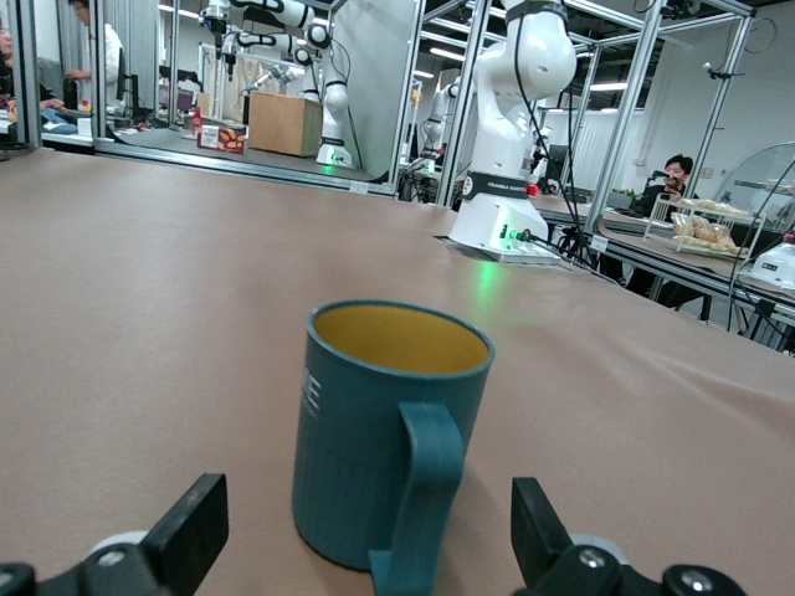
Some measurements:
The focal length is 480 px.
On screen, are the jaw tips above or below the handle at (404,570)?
above

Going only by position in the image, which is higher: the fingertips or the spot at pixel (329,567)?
the fingertips

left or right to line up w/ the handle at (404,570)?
right

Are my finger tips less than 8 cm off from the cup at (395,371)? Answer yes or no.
yes

